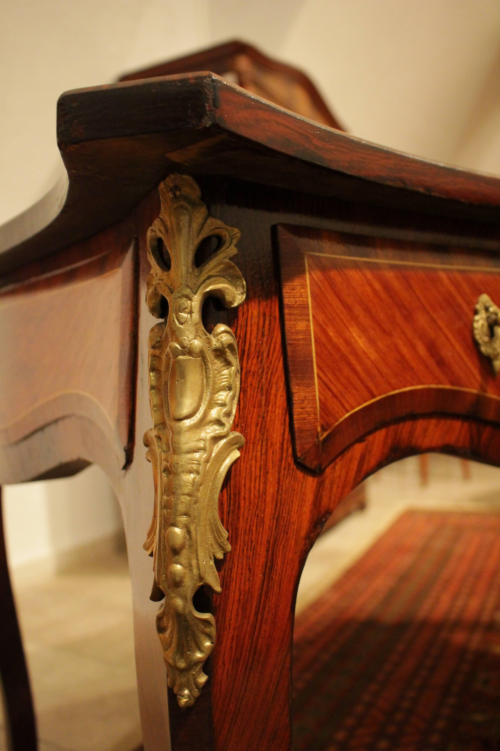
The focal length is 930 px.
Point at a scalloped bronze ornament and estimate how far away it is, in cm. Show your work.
Location: (189, 422)
Edge pixels: (185, 704), (189, 178)
Apparent size = sqrt((189 - 185)^2 + (704 - 178)^2) = 526 px
Actual size: about 27.5 cm
Distance from the camera = focal length * actual size / apparent size = 930 * 27.5 / 526 = 48.6 cm
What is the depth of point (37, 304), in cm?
71.1
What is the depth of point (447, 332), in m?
0.64
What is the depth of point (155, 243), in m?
0.51
